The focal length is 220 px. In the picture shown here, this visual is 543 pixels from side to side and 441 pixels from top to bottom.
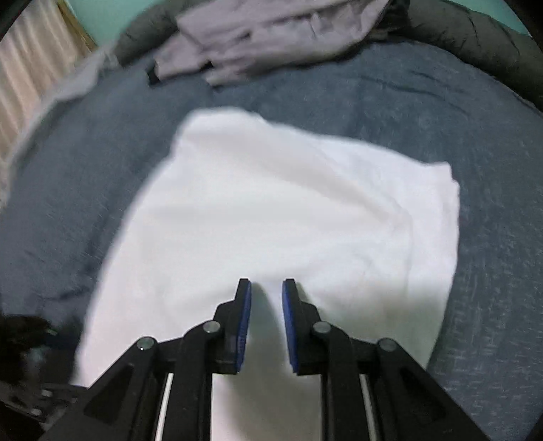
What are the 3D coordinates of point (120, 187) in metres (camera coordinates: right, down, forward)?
(-0.163, -0.037, 0.195)

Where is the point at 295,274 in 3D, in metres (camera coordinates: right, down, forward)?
(0.014, 0.030, 0.121)

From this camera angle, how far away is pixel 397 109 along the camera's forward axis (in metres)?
0.20

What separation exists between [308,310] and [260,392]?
0.194ft

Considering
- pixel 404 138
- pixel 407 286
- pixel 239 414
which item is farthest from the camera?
pixel 404 138

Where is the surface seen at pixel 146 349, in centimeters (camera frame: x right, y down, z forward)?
(-4.5, 4.6, 5.9)

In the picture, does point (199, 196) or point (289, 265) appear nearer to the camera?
point (289, 265)

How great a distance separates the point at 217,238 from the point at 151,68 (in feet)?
1.46

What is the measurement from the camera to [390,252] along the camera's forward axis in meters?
0.12

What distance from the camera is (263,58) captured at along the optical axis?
0.27 m

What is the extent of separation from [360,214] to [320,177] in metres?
0.04

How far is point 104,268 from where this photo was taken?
158 millimetres

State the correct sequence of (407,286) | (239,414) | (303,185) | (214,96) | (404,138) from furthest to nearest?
1. (214,96)
2. (404,138)
3. (303,185)
4. (407,286)
5. (239,414)

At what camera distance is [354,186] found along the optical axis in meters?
0.13

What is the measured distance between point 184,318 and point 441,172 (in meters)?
0.22

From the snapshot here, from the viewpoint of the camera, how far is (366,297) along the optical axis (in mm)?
110

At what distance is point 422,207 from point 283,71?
0.27m

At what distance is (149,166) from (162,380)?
8.04 inches

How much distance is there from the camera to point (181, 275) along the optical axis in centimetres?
12.8

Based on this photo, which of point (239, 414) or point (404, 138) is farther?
point (404, 138)

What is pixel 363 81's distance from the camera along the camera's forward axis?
0.23m

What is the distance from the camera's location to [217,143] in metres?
0.16
